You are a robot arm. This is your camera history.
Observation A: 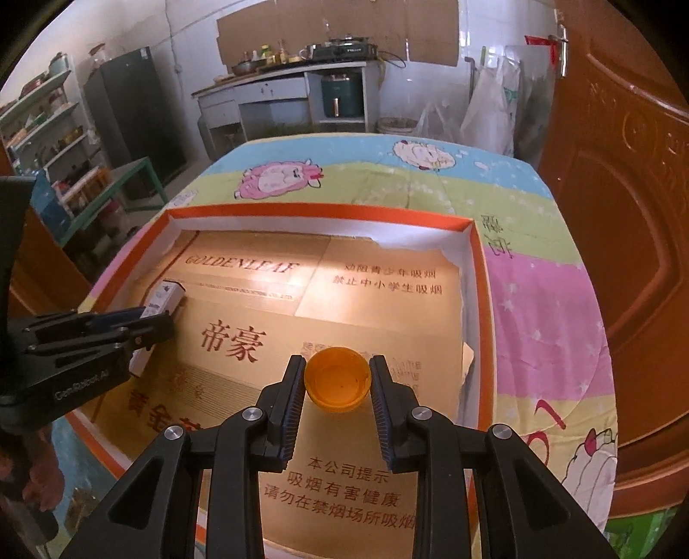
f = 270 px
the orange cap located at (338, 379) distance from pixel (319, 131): 164.8cm.
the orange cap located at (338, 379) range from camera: 11.1cm.
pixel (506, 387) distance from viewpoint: 12.8cm.
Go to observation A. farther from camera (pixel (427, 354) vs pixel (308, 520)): Pixel (427, 354).
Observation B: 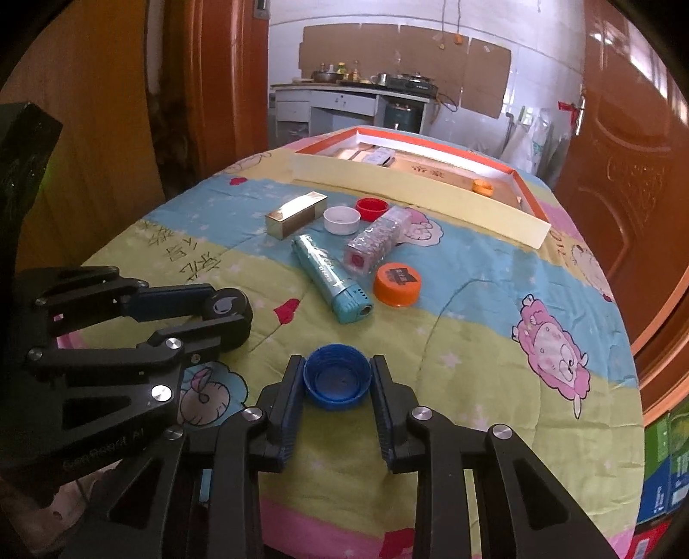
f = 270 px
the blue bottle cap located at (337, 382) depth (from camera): 11.8cm.
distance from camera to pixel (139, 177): 22.1cm.
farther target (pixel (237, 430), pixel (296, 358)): Pixel (296, 358).
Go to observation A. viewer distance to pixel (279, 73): 105.6cm.
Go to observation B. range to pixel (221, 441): 6.2cm.
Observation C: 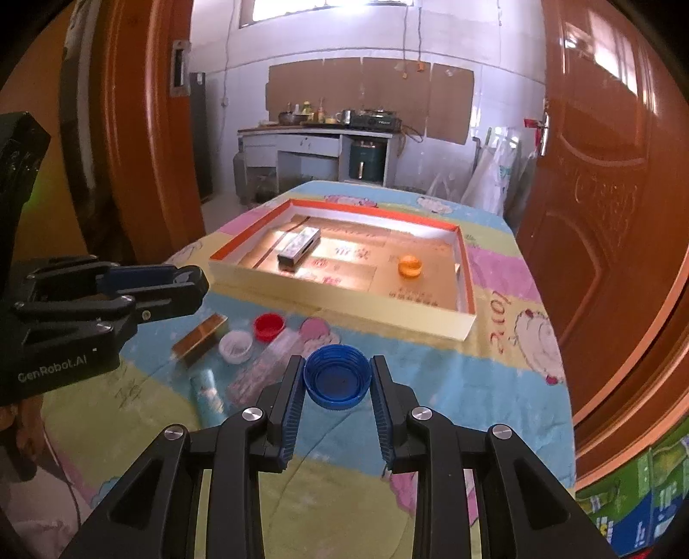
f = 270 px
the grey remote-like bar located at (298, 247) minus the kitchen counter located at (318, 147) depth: -126.8cm.
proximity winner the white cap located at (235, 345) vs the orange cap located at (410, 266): The white cap.
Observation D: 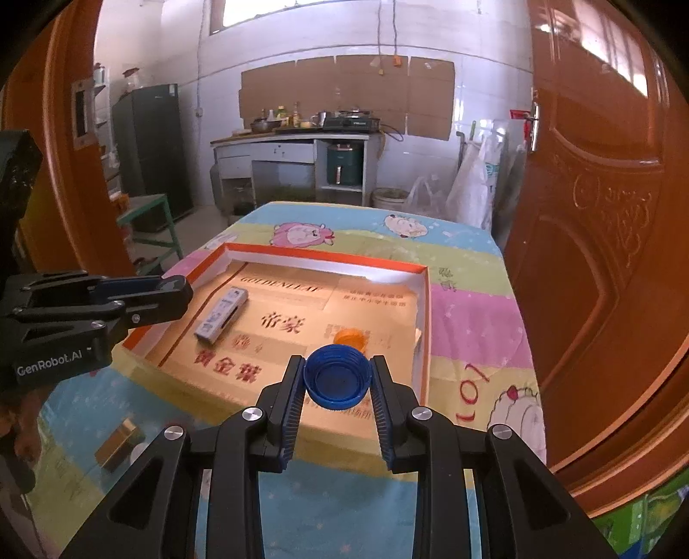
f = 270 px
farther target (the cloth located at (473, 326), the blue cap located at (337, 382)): The cloth.
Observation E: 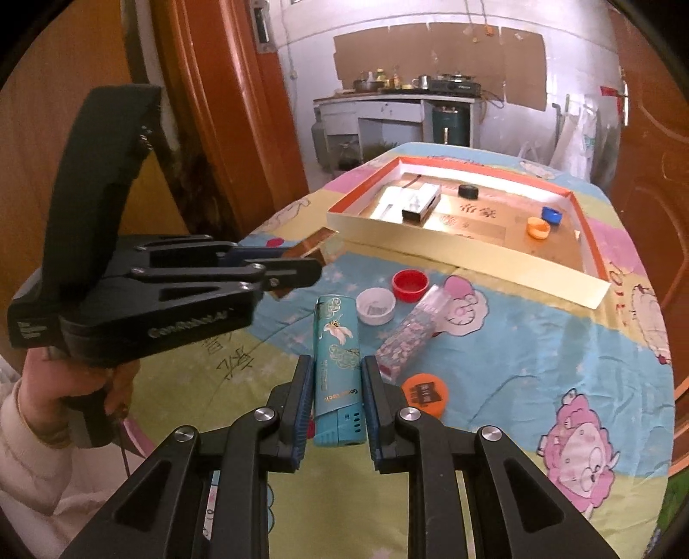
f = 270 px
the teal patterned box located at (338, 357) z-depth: 11.8cm.
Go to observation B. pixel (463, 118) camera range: 154.5cm.
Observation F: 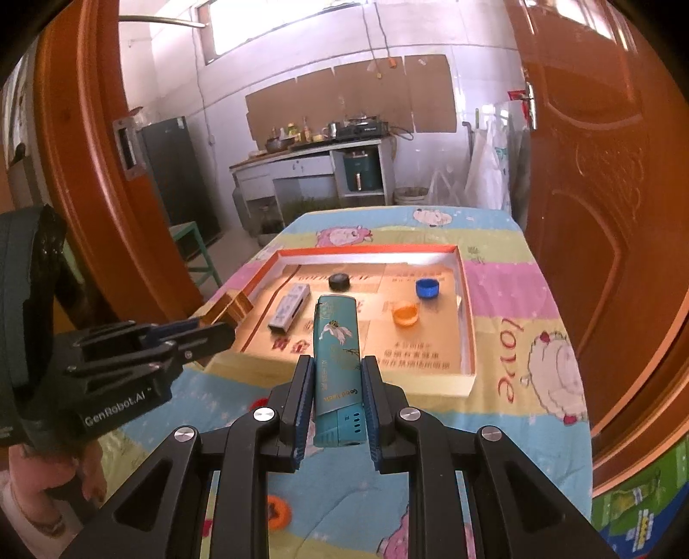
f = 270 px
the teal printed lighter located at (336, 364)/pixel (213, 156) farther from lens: Pixel (213, 156).
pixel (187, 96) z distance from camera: 192.5cm.
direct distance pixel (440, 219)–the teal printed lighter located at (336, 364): 49.8cm.
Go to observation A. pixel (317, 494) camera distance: 10.4cm.
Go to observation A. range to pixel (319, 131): 139.7cm.
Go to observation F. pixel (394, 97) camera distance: 156.7cm.
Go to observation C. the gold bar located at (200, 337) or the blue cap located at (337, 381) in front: The blue cap.
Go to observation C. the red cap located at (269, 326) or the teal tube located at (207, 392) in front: The teal tube.
